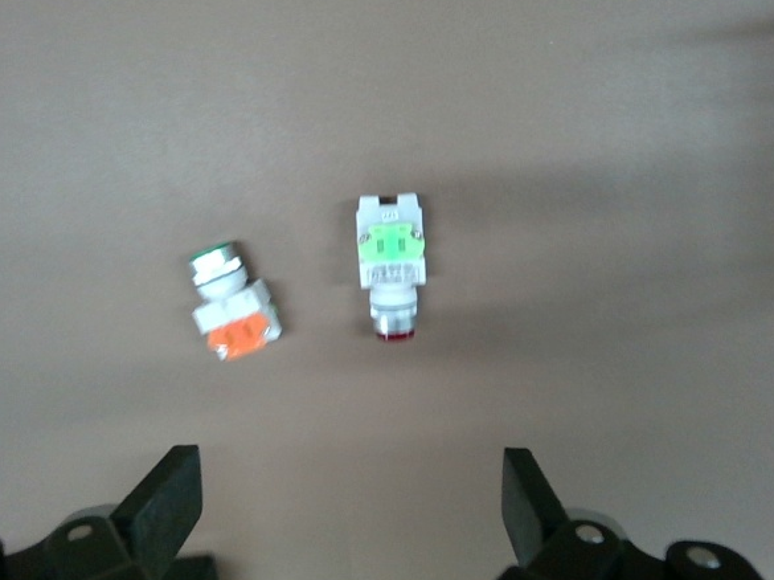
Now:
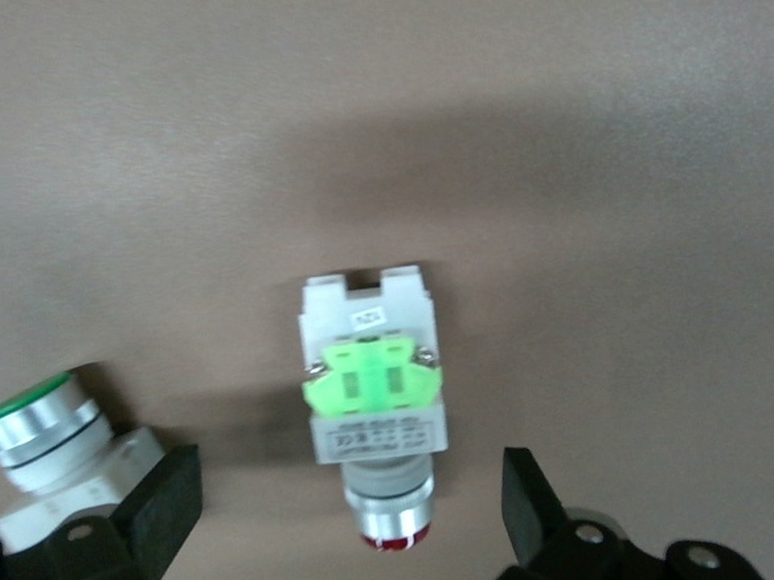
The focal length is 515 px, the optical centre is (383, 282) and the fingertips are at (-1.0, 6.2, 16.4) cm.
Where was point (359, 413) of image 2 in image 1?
[384, 260]
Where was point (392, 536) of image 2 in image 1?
[393, 333]
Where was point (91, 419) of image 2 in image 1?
[239, 266]
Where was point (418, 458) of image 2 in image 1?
[410, 286]
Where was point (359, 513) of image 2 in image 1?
[376, 320]
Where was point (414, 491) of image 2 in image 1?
[407, 308]
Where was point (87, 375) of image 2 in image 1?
[237, 244]
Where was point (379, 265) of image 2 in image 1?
[396, 193]
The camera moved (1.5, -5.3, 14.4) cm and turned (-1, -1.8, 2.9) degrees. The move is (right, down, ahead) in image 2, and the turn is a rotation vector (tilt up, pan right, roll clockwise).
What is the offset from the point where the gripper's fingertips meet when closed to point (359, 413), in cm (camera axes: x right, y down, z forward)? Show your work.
Match in image 1: (384, 260)
Lens distortion: small
Corrected for the turn = (384, 260) rotated by (1, 1.8, -2.9) degrees = (399, 251)
Shift in y = 251 - 413 = -162 px
Pixels from centre = 251 - 282 = -31 px
Depth = (focal length * move down - pixels from centre * move ahead) / shift = (515 * (-5.3) - (-31) * 14.4) / (-162) = (-2729.5 - (-446.4)) / (-162) = -2283.1 / (-162) = 14.1 cm
Right of the camera = (x - centre x) * depth / focal length = (359 - 383) * 14.1 / 515 = -0.7 cm
Down from the camera = (y - centre y) * depth / focal length = (413 - 282) * 14.1 / 515 = 3.6 cm
From the fingertips = (right, down, depth) - fingertips = (-0.7, 3.6, 14.1) - (-1.0, 6.2, 16.4) = (0.3, -2.6, -2.3) cm
Is that point where the fingertips would close? no
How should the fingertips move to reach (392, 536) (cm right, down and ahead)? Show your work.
Match in image 1: (393, 333)
Lens distortion: small
Corrected for the turn = (393, 333) rotated by (1, 1.8, -2.9) degrees = (412, 323)
Shift in y = 323 - 536 = -213 px
Pixels from centre = 323 - 282 = 41 px
Depth = (focal length * move down - pixels from centre * move ahead) / shift = (515 * (-5.3) - 41 * 14.4) / (-213) = (-2729.5 - 590.4) / (-213) = -3319.9 / (-213) = 15.6 cm
Right of the camera = (x - centre x) * depth / focal length = (392 - 383) * 15.6 / 515 = 0.3 cm
Down from the camera = (y - centre y) * depth / focal length = (536 - 282) * 15.6 / 515 = 7.7 cm
From the fingertips = (right, down, depth) - fingertips = (0.3, 7.7, 15.6) - (-1.0, 6.2, 16.4) = (1.3, 1.5, -0.8) cm
Is that point where the fingertips would close? maybe
